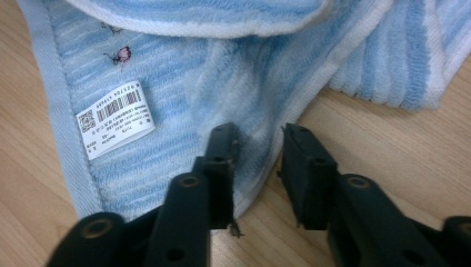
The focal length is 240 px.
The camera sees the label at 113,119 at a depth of 0.126 m.
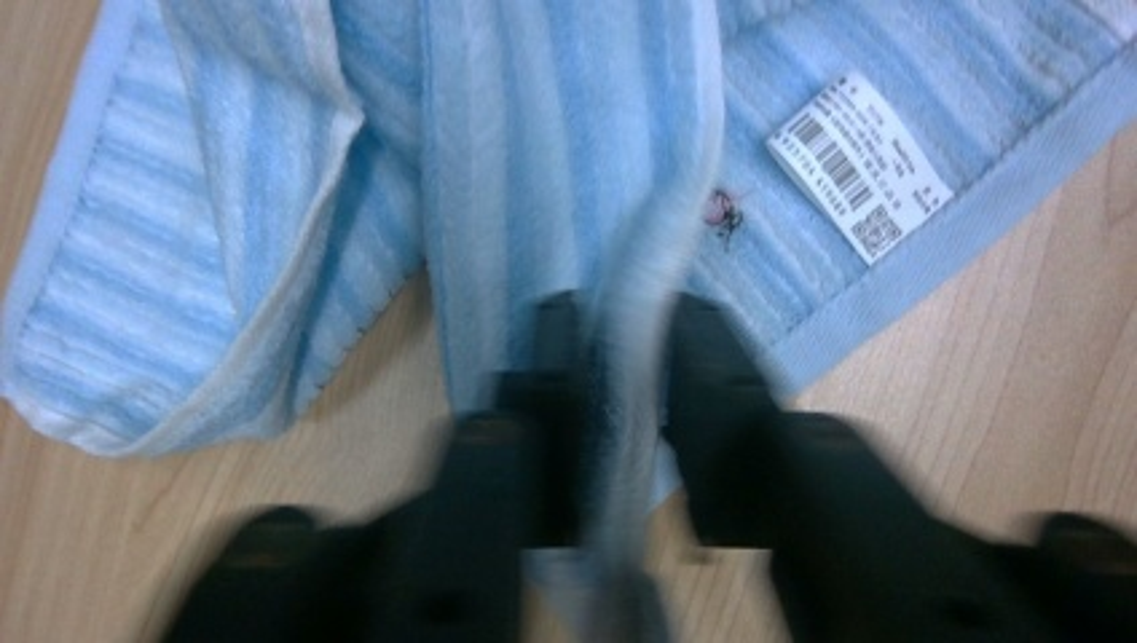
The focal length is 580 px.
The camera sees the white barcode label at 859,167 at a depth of 0.147 m.
